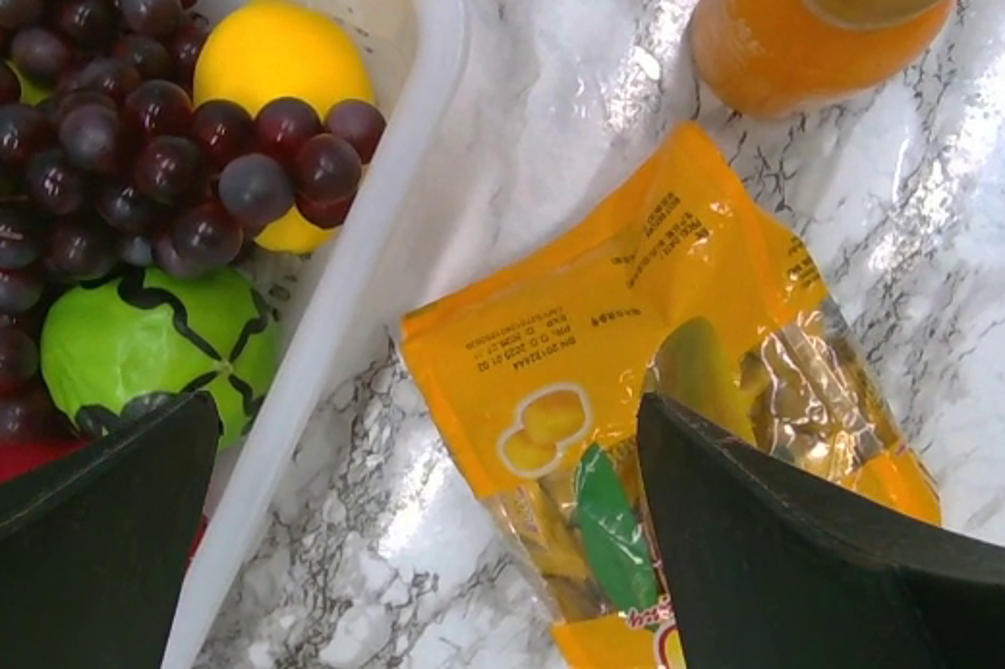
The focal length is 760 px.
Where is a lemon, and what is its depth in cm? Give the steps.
Position in the image: (277, 49)
Edges: (201, 50), (361, 59)
Size in the image = √((361 - 201)² + (59 - 50)²) = 160 px
Real size ≈ 5.3 cm
Depth = focal length · real size / size in the image = 760 · 5.3 / 160 = 25.2 cm
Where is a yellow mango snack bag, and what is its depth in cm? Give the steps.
Position in the image: (679, 294)
Edges: (494, 511), (844, 322)
Size in the image = √((844 - 494)² + (511 - 322)²) = 398 px
Real size ≈ 13.1 cm
Depth = focal length · real size / size in the image = 760 · 13.1 / 398 = 25.0 cm
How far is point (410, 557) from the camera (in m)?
0.330
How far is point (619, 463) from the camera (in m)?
0.231
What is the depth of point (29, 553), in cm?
8.7
